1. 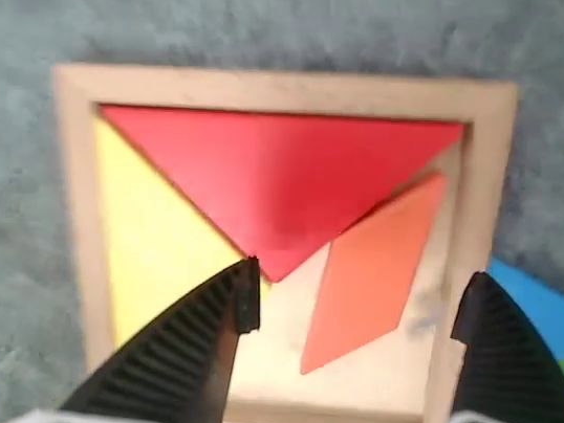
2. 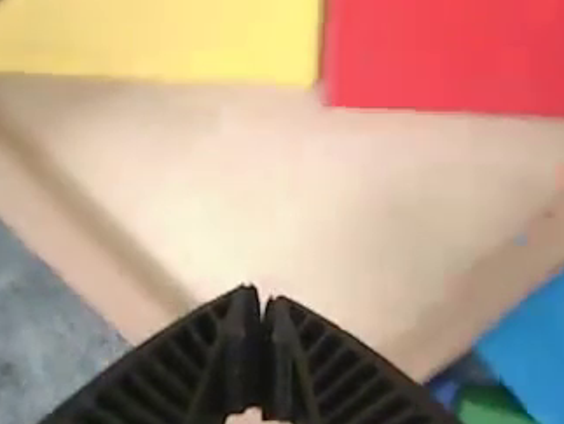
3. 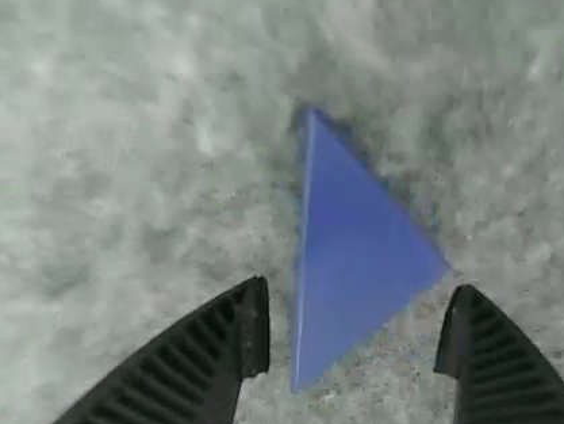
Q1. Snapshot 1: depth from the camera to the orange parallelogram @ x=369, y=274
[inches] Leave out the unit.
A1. 5.5

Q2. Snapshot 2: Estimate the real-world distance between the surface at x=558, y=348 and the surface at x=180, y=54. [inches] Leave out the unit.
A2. 3.8

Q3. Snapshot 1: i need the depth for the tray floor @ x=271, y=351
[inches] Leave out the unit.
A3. 6.3

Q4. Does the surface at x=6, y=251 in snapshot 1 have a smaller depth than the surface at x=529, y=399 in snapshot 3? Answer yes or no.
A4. No

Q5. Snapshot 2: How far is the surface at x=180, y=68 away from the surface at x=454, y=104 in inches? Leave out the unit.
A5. 2.1

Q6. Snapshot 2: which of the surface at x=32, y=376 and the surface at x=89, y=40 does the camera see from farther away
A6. surface at x=32, y=376

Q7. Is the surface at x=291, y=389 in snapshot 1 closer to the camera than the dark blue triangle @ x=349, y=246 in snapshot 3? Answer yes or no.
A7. No

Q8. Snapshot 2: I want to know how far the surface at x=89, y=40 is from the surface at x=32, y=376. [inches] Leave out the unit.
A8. 2.9

